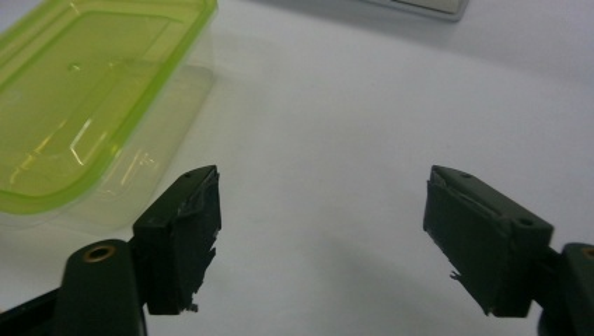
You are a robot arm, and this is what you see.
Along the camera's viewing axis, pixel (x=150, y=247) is 7.4 cm out.
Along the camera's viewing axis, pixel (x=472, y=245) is 6.8 cm out.
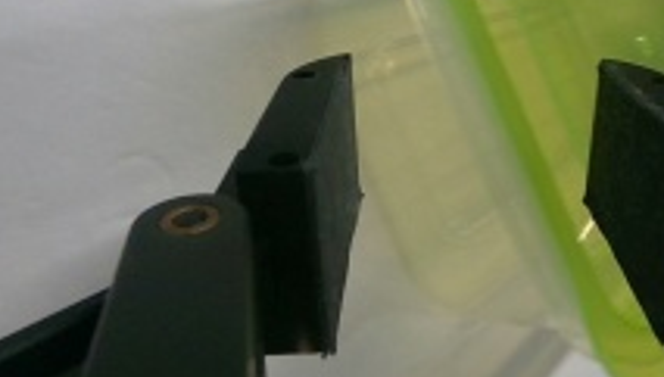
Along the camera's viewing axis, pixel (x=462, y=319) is 16.2 cm out.
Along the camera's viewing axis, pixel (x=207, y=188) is 12.9 cm out.
